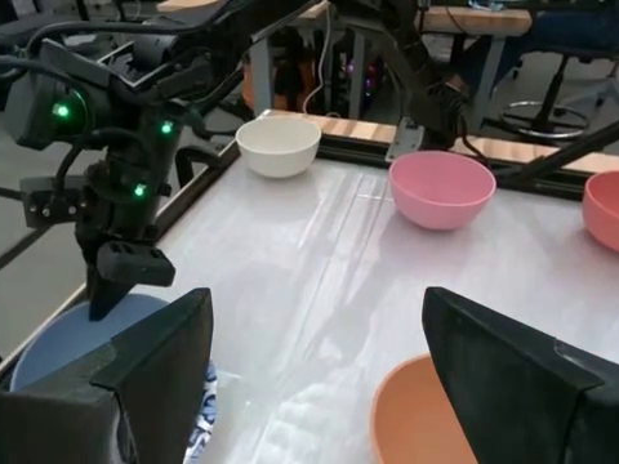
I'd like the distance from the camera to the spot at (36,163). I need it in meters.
Its depth is about 2.585 meters.
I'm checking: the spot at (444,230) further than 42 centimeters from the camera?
yep
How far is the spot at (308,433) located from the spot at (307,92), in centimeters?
241.3 centimeters or so.
